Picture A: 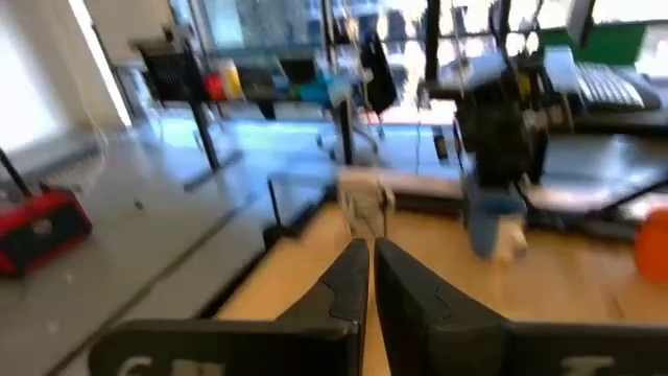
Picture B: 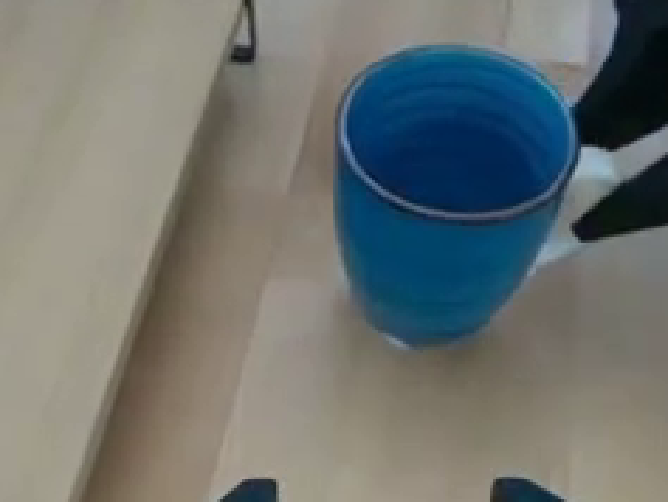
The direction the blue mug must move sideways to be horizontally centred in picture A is left.
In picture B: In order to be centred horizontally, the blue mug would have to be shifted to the left.
